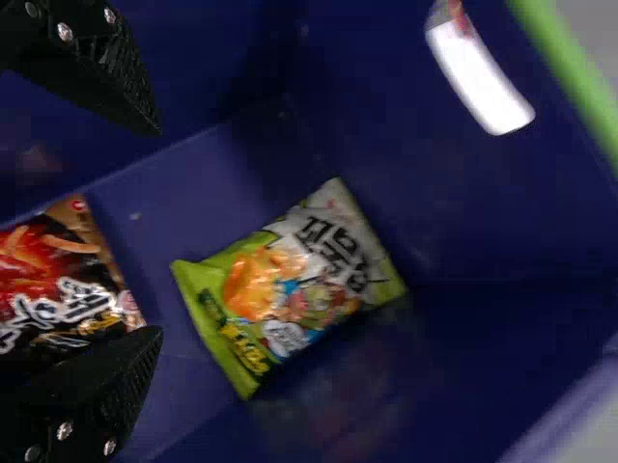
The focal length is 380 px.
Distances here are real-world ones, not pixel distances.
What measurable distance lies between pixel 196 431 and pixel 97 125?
0.330 metres

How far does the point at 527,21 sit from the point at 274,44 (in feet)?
0.847

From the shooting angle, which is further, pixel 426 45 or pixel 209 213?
pixel 209 213

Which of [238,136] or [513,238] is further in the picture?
[238,136]

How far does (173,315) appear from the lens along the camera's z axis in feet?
1.427

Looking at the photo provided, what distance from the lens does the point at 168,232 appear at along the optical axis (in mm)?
452

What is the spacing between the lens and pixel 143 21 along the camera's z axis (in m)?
0.287

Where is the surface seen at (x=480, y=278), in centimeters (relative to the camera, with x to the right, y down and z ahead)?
(16.5, 4.8, 37.4)

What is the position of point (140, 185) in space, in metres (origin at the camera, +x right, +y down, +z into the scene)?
(-0.206, -0.052, 0.453)

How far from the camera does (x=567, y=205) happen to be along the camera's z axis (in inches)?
10.33

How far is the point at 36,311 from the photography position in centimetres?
35.9

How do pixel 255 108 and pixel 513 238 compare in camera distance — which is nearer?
pixel 513 238

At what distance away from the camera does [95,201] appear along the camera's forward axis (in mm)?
438

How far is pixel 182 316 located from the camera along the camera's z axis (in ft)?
1.435

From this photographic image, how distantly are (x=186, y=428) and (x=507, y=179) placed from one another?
0.405 m

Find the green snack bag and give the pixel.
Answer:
(295, 289)

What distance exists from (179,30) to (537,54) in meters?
0.270

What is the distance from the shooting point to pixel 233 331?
0.416m
